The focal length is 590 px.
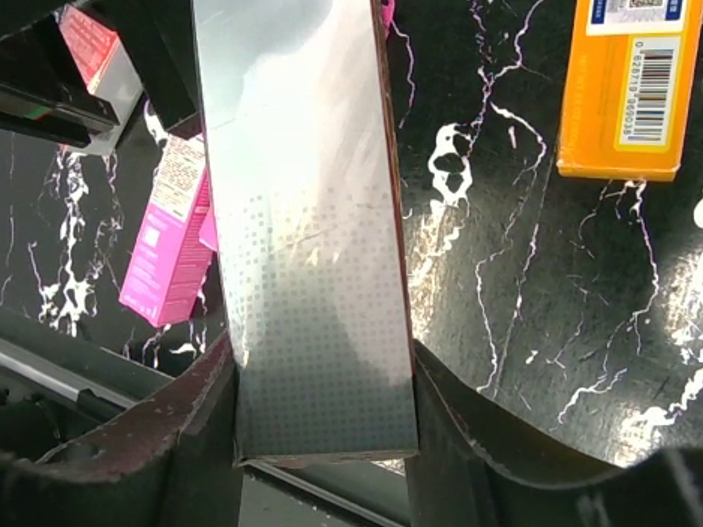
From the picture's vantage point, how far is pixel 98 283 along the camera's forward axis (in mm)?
452

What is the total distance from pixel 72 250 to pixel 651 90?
41.4 centimetres

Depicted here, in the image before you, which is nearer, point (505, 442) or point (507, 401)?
point (505, 442)

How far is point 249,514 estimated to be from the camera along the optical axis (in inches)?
15.45

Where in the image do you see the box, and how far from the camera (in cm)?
(299, 210), 12.2 cm

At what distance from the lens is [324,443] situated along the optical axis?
0.119 metres

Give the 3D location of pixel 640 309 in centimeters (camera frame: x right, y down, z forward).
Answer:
(13.9, 2.2, 28.4)

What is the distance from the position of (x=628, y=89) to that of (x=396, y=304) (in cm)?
18.2

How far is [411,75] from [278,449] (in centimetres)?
25.8

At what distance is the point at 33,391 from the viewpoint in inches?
18.90

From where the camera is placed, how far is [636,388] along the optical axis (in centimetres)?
28.6

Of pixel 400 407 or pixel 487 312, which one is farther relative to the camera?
pixel 487 312

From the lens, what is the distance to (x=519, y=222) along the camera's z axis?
1.008ft

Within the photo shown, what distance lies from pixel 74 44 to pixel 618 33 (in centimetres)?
33.5

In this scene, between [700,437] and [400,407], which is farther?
[700,437]

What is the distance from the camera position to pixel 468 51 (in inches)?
12.40

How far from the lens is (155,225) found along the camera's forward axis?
37.7 cm

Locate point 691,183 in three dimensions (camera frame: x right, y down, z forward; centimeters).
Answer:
(15.6, -3.7, 27.2)
